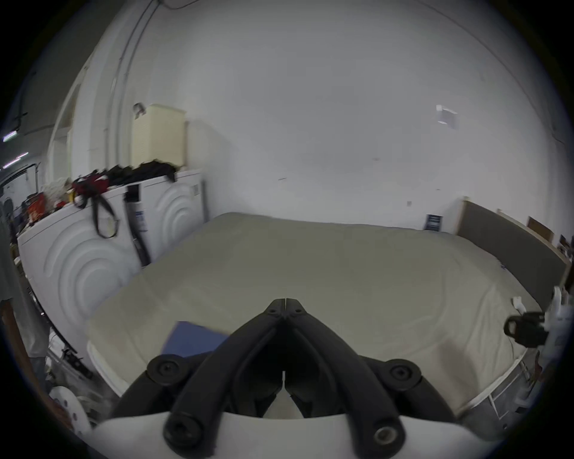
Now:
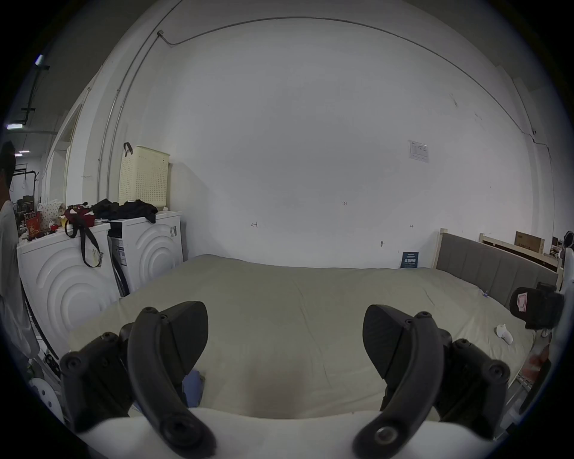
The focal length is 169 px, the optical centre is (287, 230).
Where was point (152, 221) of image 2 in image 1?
[173, 180]
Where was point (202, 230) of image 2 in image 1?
[224, 187]
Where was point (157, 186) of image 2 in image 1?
[174, 145]
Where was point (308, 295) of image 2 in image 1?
[345, 250]
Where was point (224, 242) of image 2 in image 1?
[249, 199]
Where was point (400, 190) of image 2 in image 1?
[428, 153]
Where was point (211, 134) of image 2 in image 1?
[230, 88]
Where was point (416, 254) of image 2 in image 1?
[440, 218]
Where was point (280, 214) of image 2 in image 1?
[309, 168]
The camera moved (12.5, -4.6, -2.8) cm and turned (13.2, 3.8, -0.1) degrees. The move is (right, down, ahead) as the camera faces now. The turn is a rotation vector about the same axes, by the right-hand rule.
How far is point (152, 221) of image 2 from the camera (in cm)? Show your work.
Match in image 1: (173, 180)
Lens distortion: too large to triangulate
Depth by eye ≈ 83.0 cm
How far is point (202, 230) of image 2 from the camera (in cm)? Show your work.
Match in image 1: (224, 187)
Lens distortion: too large to triangulate
Depth by eye ≈ 127.3 cm
